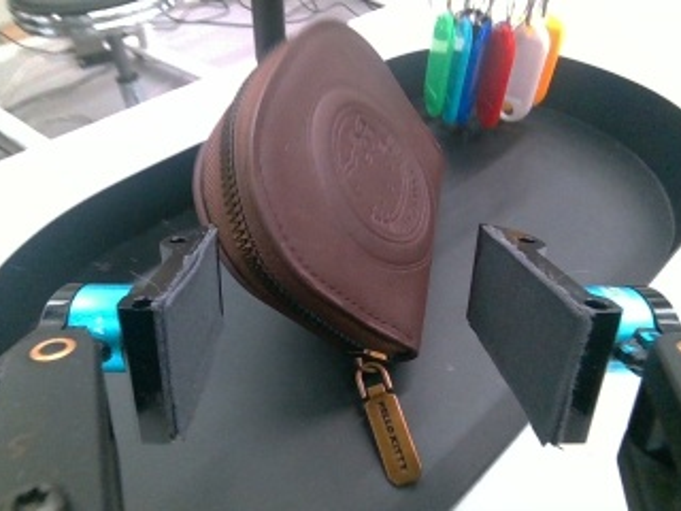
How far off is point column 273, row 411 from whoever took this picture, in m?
0.142 m
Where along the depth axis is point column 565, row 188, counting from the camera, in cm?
21.6 cm
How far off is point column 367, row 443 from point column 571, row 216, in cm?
13.4 cm
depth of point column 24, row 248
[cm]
14.6 cm
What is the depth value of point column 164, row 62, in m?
1.553 m
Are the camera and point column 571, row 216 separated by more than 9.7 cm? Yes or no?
yes
